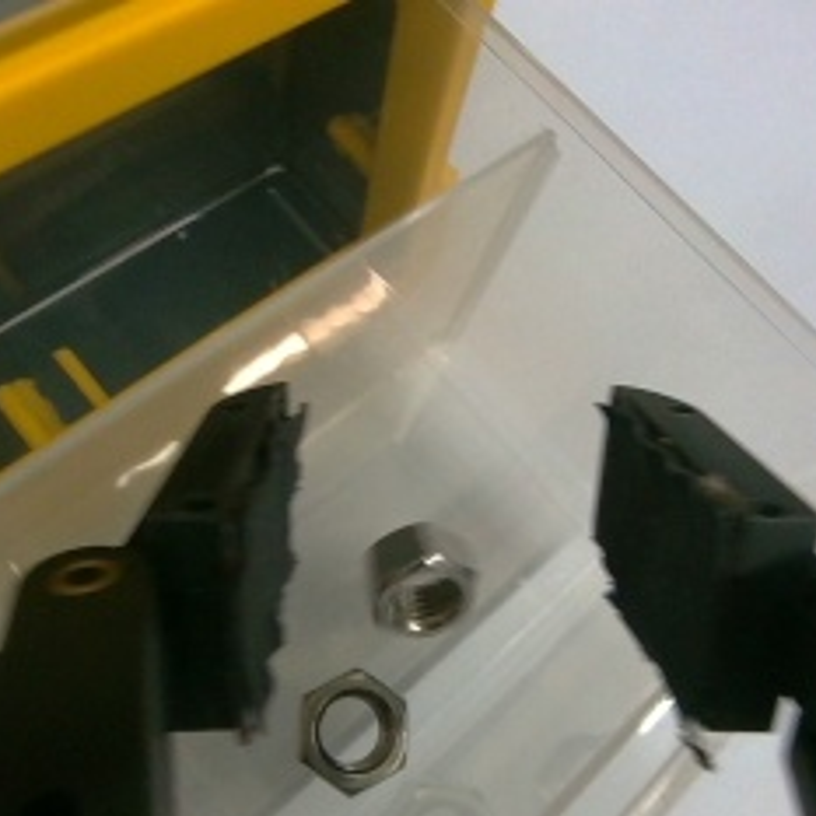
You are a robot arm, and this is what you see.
- What's the large silver hex nut seen at [358, 775]'s width? (Unit: mm) Answer in a sentence.
- To grasp the large silver hex nut seen at [358, 775], the gripper must open about 19 mm.
- Let me know the depth of the large silver hex nut seen at [358, 775]. (Unit: mm) Answer in a sentence.
- The camera is separated from the large silver hex nut seen at [358, 775] by 137 mm.
